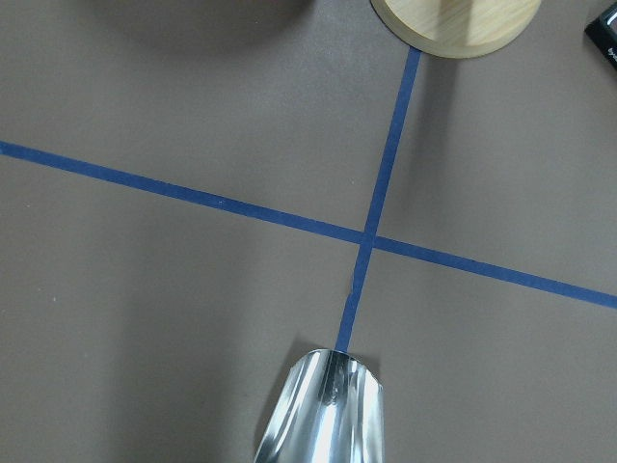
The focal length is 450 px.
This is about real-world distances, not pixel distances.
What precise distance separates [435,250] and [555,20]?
0.710 feet

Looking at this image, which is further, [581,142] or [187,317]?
[581,142]

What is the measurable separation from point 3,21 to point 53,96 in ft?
0.231

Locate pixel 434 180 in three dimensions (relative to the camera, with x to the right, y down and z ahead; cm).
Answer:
(9.9, -3.9, 35.5)

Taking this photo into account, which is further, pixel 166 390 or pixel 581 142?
pixel 581 142

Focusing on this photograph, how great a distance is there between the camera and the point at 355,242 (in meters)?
0.350

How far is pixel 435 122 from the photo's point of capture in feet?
1.172

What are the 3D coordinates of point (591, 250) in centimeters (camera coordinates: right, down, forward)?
(22.9, 1.6, 36.1)

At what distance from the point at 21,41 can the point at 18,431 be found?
29.4 centimetres

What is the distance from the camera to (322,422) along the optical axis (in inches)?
12.73

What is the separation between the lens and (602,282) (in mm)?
361

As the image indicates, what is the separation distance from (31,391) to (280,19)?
0.341 meters

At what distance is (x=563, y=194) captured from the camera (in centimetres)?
36.1

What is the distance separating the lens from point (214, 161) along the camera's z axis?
34.5 cm

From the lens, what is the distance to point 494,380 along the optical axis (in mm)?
353

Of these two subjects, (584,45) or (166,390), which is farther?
(584,45)

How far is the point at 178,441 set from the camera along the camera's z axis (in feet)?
1.106

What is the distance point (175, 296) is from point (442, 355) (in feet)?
0.696

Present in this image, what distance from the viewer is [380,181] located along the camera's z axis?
353 mm

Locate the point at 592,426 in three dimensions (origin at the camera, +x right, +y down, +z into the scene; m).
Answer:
(0.227, 0.158, 0.357)

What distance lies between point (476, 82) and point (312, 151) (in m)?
0.145
